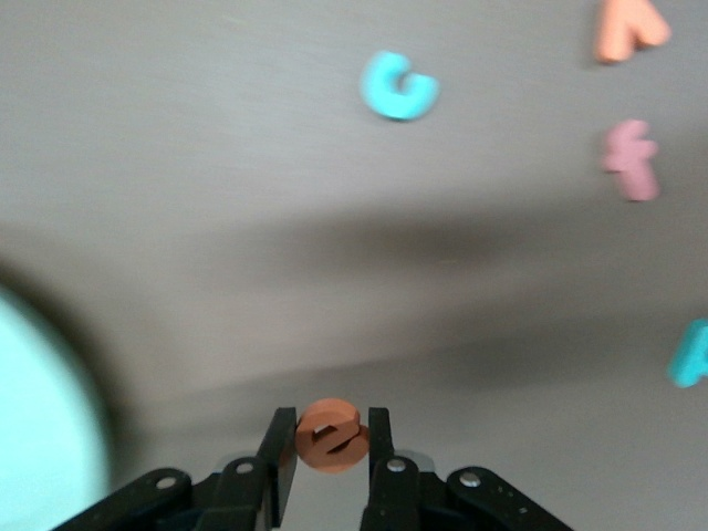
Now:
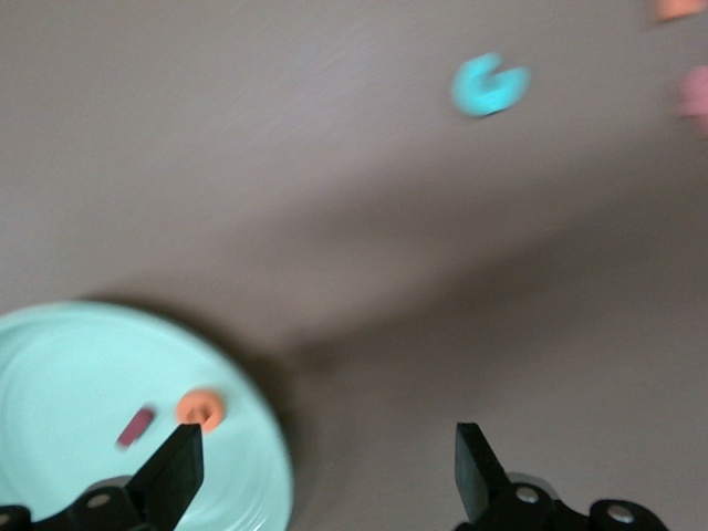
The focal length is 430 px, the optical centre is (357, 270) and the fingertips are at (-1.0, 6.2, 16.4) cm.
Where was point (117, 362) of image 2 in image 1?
out of view
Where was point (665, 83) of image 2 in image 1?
[594, 129]
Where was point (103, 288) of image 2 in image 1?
out of view
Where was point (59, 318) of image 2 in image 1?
out of view
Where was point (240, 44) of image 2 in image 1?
out of view
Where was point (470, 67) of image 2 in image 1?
[382, 61]
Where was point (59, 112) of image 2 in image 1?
out of view
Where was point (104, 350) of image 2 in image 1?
out of view
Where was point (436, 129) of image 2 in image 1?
[339, 123]
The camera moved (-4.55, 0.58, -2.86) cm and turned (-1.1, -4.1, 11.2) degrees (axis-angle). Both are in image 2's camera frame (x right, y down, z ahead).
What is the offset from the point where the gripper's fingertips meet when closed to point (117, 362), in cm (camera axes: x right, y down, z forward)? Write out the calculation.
Match in image 1: out of view, so can't triangulate
Depth by eye ≈ 23.3 cm
Right of the camera = (x − centre x) × depth / focal length = (117 − 357) × 23.3 / 430 = -13.0 cm
Down from the camera = (y − centre y) × depth / focal length = (362 − 270) × 23.3 / 430 = 5.0 cm
From the fingertips = (right, down, depth) − fingertips = (-13.0, 5.0, 23.3) − (-1.0, 6.2, 16.4) = (-12.0, -1.2, 6.9) cm
Between the fingers? no
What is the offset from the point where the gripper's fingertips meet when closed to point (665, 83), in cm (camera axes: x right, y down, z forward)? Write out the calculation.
Match in image 1: (594, 129)
Lens distortion: small
Without the rotation = (594, 129) rotated by (1.1, 4.1, -11.2) degrees = (603, 65)
Shift in x = 603 − 665 = -62 px
Pixels from centre = 603 − 357 = 246 px
Depth = (focal length × move right − pixels from centre × move ahead) / shift = (430 × (-4.55) − 246 × (-2.86)) / (-62) = (-1956.5 − (-703.56)) / (-62) = -1252.94 / (-62) = 20.2 cm
Right of the camera ≈ 14.6 cm
Down from the camera ≈ -8.9 cm
From the fingertips = (right, down, depth) − fingertips = (14.6, -8.9, 20.2) − (-1.0, 6.2, 16.4) = (15.6, -15.1, 3.8) cm
Between the fingers? no
